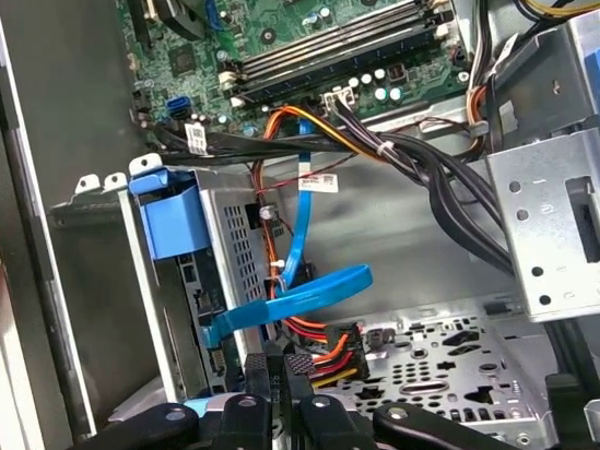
Does the blue plastic latch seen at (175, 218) have a width smaller than 16 mm? (yes/no)
Answer: no
Please say which way the blue plastic latch must be moved horizontally for it to be centred in this photo.
Answer: right
